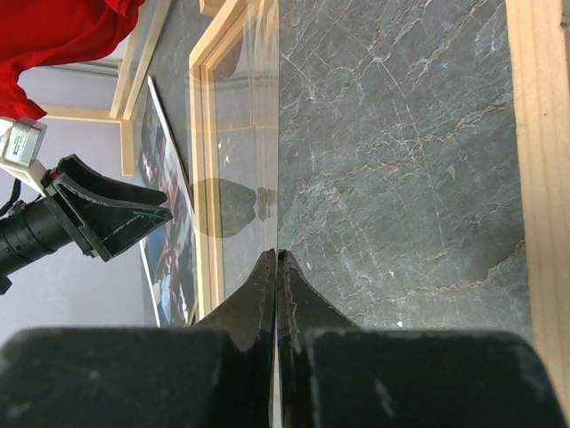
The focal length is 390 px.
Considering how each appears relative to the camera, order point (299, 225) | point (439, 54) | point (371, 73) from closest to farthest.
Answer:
point (439, 54) < point (371, 73) < point (299, 225)

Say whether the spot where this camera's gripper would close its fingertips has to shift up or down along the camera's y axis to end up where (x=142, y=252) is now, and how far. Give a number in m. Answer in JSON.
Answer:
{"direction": "down", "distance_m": 0.057}

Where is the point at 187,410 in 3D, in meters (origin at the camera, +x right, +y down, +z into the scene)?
(-0.008, 0.015, 0.029)

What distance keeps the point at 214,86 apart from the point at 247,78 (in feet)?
0.217

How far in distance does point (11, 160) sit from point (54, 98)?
0.556 metres

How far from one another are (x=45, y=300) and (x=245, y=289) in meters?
0.838

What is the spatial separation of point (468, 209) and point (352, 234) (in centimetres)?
7.2

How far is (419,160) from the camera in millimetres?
172

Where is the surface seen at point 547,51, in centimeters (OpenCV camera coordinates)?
(7.3, -4.5, 10.7)

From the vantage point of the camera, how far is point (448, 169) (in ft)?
0.524

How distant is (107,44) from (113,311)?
568 millimetres

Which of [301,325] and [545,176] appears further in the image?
[545,176]

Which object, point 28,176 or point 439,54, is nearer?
point 439,54

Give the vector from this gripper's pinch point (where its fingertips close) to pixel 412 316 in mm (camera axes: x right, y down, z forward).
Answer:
(62, 30, 28)

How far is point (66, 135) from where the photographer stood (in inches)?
32.72

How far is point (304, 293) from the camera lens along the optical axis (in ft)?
0.321

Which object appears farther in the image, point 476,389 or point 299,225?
point 299,225

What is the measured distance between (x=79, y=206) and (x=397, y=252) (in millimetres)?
331

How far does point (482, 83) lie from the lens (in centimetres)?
14.6

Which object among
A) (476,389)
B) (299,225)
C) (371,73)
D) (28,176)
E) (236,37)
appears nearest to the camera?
(476,389)

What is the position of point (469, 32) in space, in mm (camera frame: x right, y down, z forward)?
(72, -71, 150)

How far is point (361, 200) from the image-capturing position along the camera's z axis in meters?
0.206

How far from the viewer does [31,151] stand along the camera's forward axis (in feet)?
1.219

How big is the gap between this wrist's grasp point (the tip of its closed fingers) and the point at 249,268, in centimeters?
19.5

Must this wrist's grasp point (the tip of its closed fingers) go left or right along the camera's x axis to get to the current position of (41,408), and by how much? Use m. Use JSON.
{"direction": "left", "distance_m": 0.016}

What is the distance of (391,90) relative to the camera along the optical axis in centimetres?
18.5

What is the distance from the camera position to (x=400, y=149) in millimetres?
182
